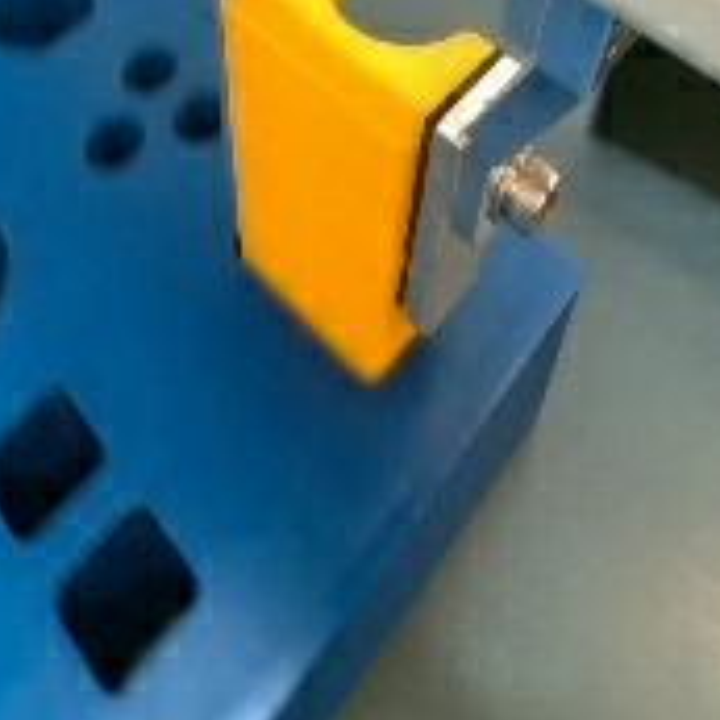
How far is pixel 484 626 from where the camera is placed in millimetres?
177

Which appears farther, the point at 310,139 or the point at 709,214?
the point at 709,214

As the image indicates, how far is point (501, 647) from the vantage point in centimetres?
17.5

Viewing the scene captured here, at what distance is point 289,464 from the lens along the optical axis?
142 millimetres

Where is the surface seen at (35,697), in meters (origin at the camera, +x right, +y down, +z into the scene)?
(-0.061, 0.048, 0.118)

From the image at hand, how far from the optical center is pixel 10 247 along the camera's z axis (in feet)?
0.548

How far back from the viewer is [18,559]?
13.0 centimetres

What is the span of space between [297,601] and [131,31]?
15.7cm

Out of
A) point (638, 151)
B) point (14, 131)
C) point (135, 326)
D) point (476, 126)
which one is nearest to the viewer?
point (476, 126)

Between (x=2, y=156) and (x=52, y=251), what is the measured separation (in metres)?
0.037

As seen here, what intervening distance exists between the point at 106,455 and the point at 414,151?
8.4 cm

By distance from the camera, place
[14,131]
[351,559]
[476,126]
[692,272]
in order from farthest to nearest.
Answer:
1. [692,272]
2. [14,131]
3. [351,559]
4. [476,126]

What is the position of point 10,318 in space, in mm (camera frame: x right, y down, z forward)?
(-88, -8, 157)

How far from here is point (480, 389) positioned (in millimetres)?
151

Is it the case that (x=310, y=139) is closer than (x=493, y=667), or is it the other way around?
(x=310, y=139)

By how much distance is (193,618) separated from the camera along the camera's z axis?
0.126m

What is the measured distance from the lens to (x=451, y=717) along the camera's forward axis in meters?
0.167

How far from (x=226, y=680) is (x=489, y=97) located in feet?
0.297

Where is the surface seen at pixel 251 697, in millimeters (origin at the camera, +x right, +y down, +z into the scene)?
(-20, 47, 120)

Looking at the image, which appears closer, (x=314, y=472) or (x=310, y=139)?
(x=310, y=139)

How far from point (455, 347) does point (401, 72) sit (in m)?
0.058

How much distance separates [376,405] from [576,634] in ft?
0.249

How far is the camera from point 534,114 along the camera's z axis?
0.099 meters
